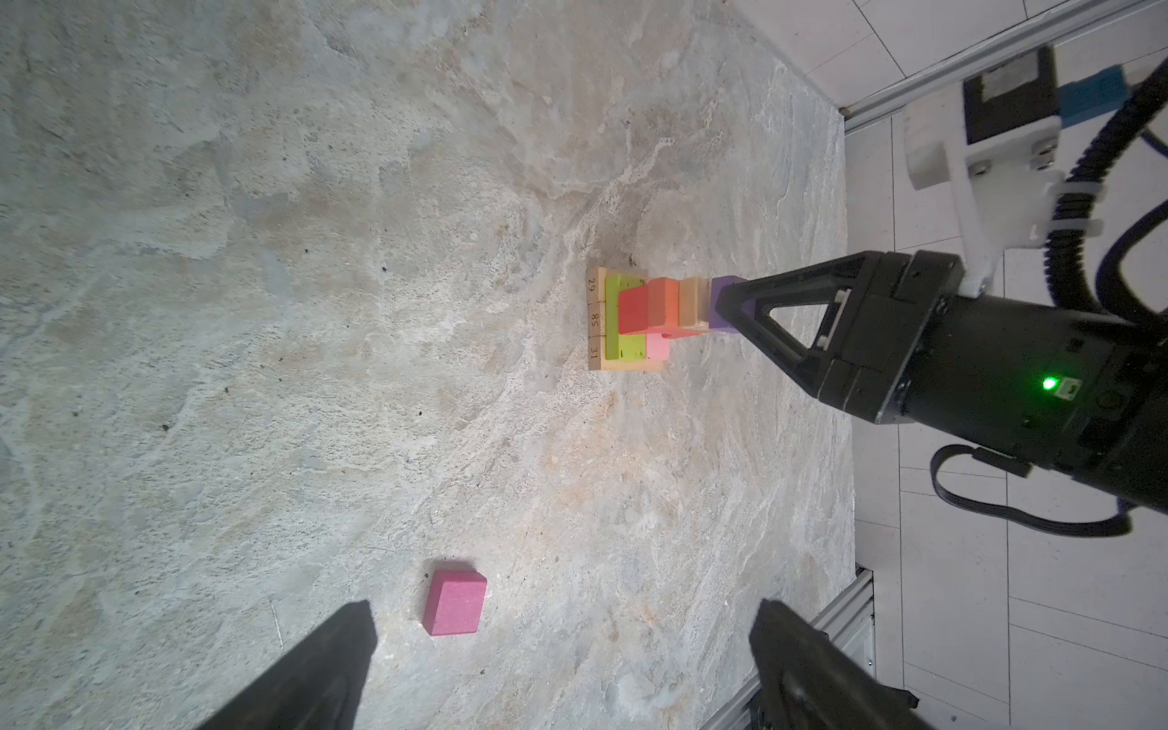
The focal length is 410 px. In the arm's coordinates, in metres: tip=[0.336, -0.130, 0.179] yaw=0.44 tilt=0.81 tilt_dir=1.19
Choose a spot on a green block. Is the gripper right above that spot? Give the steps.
Green block: pixel (622, 345)
Where the gripper would land: (372, 503)
Offset right in the picture ~ 0.167 m
Offset up in the picture ~ 0.093 m
Picture right, in the arm's axes = (cos(yaw), sin(yaw)) = (cos(0.44), sin(0.44)) = (0.905, 0.426)
Picture up, in the arm's axes = (-sin(yaw), cos(yaw)) = (-0.426, 0.905)
Move = offset right * picture right + offset up * picture up = 0.167 * (0.905, 0.426) + 0.093 * (-0.426, 0.905) = (0.112, 0.155) m
Target = tip + move = (0.336, -0.130) + (0.112, 0.155) = (0.448, 0.025) m
Length of the move = sqrt(0.112**2 + 0.155**2) = 0.191 m
Lined up (within 0.02 m)? 0.191 >= 0.02, so no
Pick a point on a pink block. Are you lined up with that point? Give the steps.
Pink block: pixel (452, 614)
Where the gripper would land: (372, 503)
Offset right in the picture ~ 0.041 m
Offset up in the picture ~ -0.065 m
Picture right, in the arm's axes = (cos(yaw), sin(yaw)) = (cos(0.44), sin(0.44)) = (0.905, 0.426)
Picture up, in the arm's axes = (-sin(yaw), cos(yaw)) = (-0.426, 0.905)
Move = offset right * picture right + offset up * picture up = 0.041 * (0.905, 0.426) + (-0.065) * (-0.426, 0.905) = (0.065, -0.041) m
Target = tip + move = (0.336, -0.130) + (0.065, -0.041) = (0.401, -0.171) m
Length of the move = sqrt(0.065**2 + (-0.041)**2) = 0.077 m
Lined up (within 0.02 m)? 0.077 >= 0.02, so no
